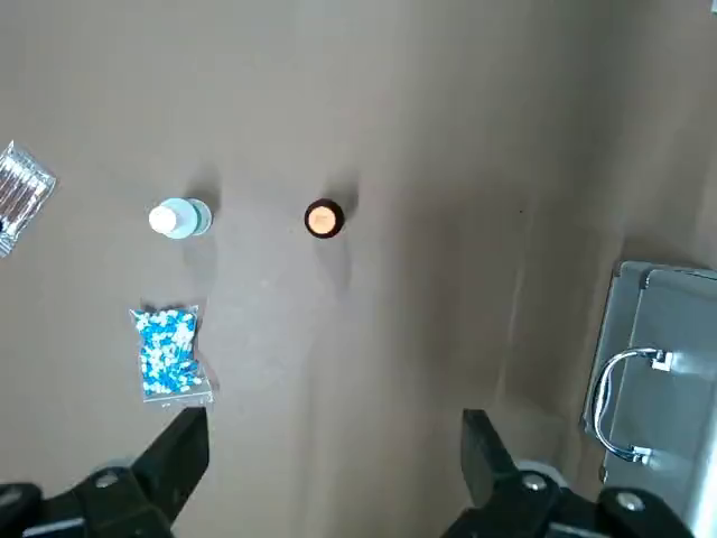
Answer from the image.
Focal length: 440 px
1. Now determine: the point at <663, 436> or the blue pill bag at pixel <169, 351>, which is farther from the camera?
Looking at the point at <663, 436> and the blue pill bag at pixel <169, 351>, the one further back is the blue pill bag at pixel <169, 351>.
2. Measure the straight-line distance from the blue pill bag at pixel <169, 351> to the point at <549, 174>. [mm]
The direct distance between the blue pill bag at pixel <169, 351> and the point at <549, 174> works out to 546 mm.
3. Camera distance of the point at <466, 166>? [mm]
The camera sees the point at <466, 166> at a depth of 553 mm.
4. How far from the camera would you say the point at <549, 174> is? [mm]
The point at <549, 174> is at a depth of 557 mm.
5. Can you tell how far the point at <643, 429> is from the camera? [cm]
From where the picture was taken, the point at <643, 429> is about 42.1 cm away.
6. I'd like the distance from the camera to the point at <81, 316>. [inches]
From the viewpoint of this photo, the point at <81, 316> is 22.5 in away.
